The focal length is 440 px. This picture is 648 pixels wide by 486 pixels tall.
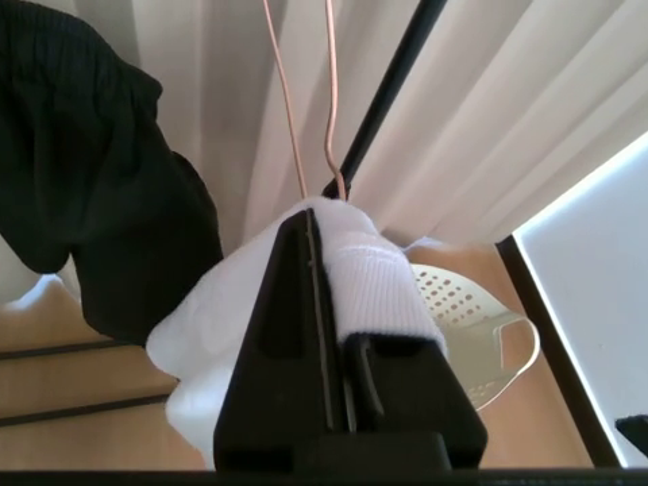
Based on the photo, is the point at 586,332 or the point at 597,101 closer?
the point at 597,101

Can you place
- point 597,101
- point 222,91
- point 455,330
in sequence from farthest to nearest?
point 455,330
point 597,101
point 222,91

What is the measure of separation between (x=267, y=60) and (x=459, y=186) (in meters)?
0.733

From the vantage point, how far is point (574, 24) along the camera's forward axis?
31.89 inches

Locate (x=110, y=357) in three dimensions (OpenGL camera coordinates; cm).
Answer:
(-58.6, -31.2, -116.3)

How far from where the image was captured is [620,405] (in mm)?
1307

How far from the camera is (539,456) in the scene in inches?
52.85

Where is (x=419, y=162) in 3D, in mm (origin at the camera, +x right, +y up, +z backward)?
(231, 198, -1104)

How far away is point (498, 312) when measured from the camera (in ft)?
3.870

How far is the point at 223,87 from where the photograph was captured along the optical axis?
2.525ft

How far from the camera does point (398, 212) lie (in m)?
1.322

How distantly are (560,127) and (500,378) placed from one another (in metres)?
0.613

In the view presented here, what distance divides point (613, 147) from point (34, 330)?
1635 mm

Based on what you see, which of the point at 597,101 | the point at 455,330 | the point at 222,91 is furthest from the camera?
the point at 455,330

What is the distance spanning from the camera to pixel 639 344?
124.3 cm

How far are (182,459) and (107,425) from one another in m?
0.211

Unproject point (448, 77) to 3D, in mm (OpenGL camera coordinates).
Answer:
(239, 319, -869)

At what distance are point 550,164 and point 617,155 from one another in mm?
188

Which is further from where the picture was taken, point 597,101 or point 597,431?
point 597,431

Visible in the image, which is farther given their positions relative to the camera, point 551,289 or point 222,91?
point 551,289

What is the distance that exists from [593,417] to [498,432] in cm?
28.6

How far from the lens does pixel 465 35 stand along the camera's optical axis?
789 mm

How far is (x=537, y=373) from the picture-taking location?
1.494 meters
